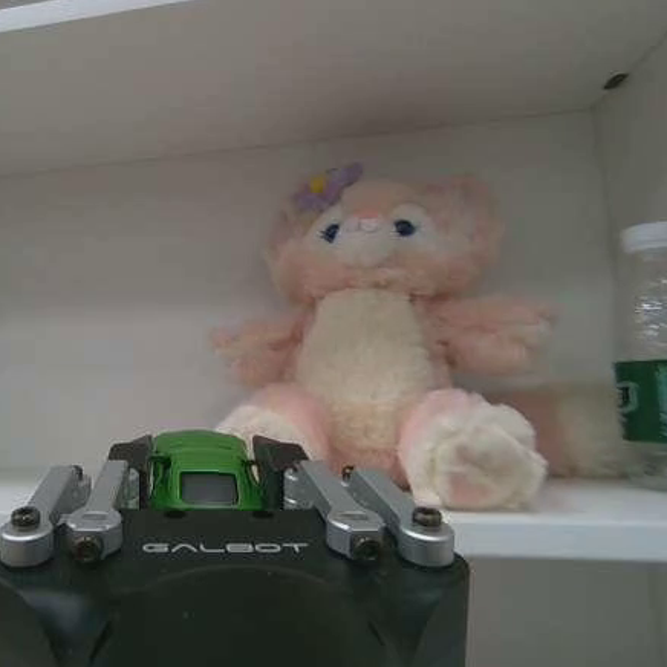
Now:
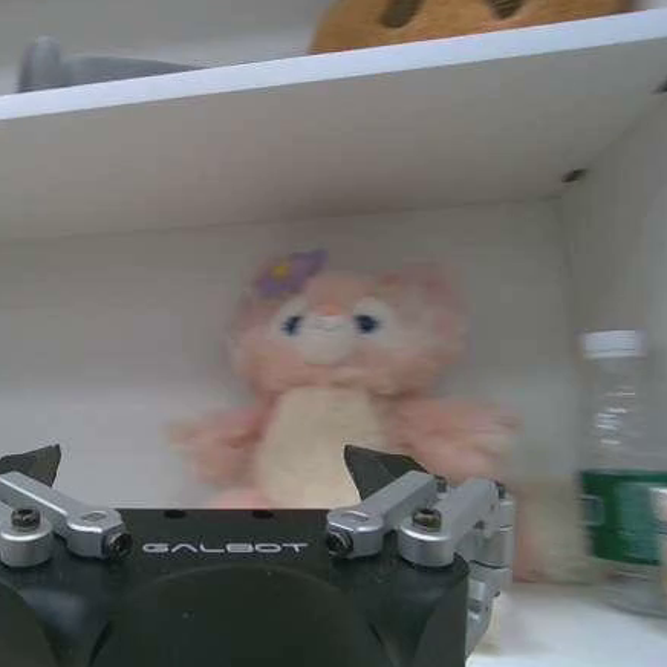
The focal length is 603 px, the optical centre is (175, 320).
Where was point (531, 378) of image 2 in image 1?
[567, 288]
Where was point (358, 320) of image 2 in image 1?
[397, 224]
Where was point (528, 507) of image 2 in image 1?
[564, 405]
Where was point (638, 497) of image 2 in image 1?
out of view
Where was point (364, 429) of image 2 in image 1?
[403, 327]
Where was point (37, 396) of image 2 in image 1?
[78, 318]
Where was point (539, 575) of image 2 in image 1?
[573, 470]
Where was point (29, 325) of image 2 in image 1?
[69, 249]
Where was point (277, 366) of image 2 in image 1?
[316, 271]
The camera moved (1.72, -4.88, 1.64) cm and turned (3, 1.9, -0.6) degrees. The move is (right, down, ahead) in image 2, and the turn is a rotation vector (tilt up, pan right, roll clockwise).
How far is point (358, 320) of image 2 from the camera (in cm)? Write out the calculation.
In image 1: (397, 224)
Lens distortion: small
With the camera's turn undone = (397, 224) rotated by (-3, -1.9, 0.6) degrees = (374, 259)
Shift in y = 259 - 320 = -61 px
Pixels from centre = 259 - 320 = -61 px
Depth = (focal length * move down - pixels from centre * move ahead) / shift = (603 * (-4.88) - (-61) * 1.64) / (-61) = (-2942.64 - (-100.04)) / (-61) = -2842.6 / (-61) = 46.6 cm
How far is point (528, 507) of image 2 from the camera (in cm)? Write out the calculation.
In image 1: (564, 405)
Lens distortion: small
With the camera's turn undone = (564, 405) rotated by (-3, -1.9, 0.6) degrees = (538, 439)
Shift in y = 439 - 507 = -68 px
Pixels from centre = 439 - 320 = 119 px
Depth = (focal length * move down - pixels from centre * move ahead) / shift = (603 * (-4.88) - 119 * 1.64) / (-68) = (-2942.64 - 195.16) / (-68) = -3137.8 / (-68) = 46.1 cm
